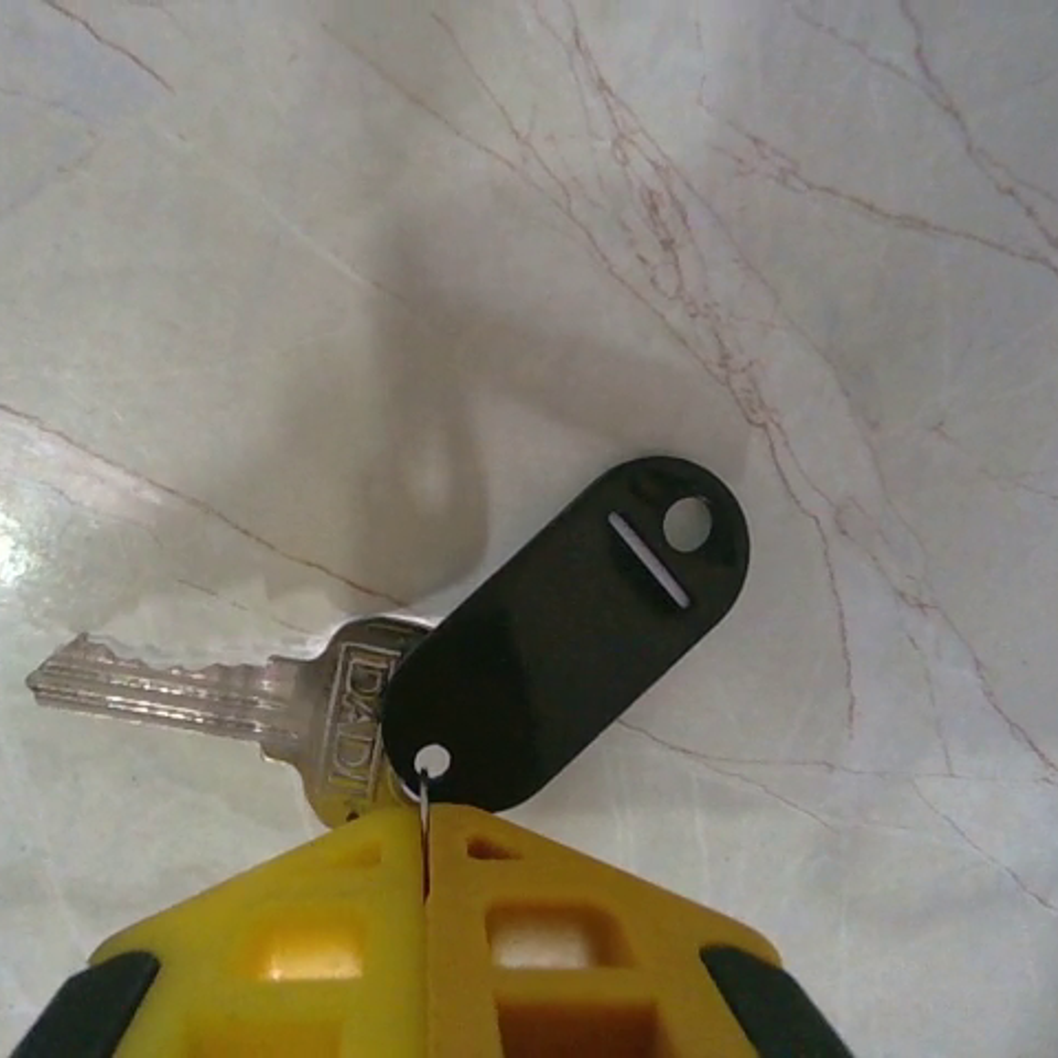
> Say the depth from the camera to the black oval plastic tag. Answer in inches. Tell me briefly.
Maybe 4.0 inches.
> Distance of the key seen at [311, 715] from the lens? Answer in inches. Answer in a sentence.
I'd estimate 4.2 inches.
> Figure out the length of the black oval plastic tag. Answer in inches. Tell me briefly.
Probably 2.0 inches.
